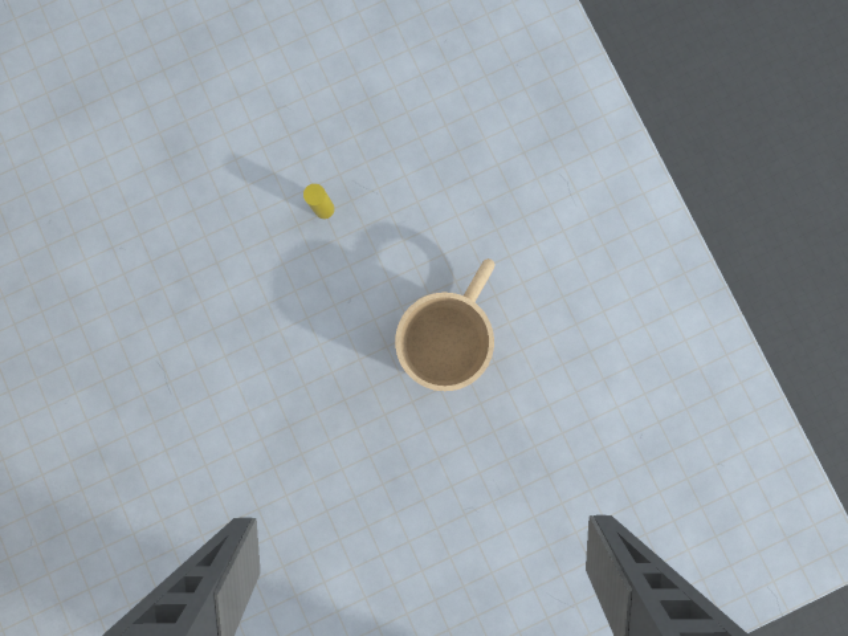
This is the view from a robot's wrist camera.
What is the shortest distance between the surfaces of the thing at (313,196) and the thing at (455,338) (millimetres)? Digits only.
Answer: 107
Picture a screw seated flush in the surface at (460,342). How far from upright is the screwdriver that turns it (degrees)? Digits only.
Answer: 0
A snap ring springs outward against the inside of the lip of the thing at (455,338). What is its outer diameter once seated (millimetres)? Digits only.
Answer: 64
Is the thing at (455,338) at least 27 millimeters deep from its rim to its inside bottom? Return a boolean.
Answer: True
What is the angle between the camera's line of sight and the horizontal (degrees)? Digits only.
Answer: 85
